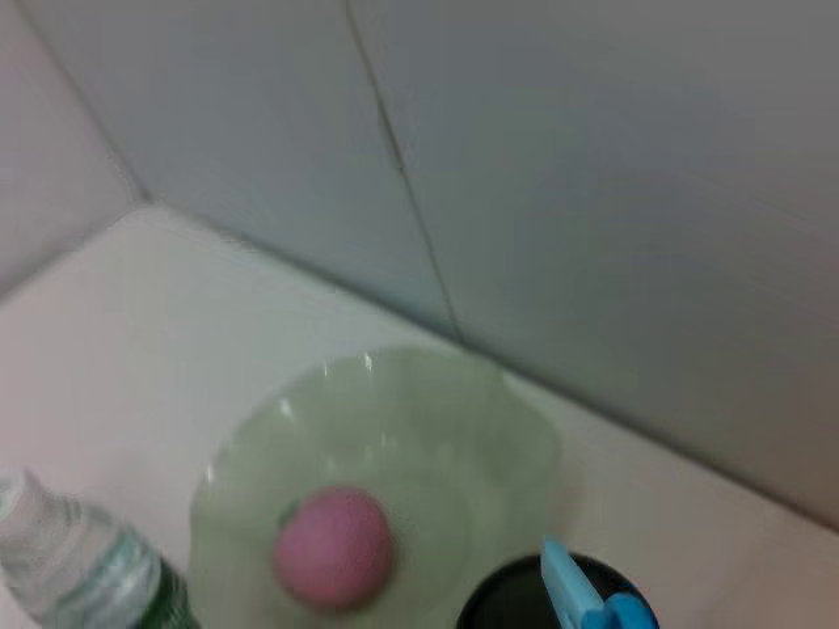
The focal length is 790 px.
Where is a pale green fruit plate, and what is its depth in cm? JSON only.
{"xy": [424, 429], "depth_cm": 50.5}
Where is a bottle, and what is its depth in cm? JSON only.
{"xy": [80, 570], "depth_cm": 36.0}
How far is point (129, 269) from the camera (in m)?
0.729
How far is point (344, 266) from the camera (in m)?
0.624
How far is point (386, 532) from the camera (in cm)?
44.1
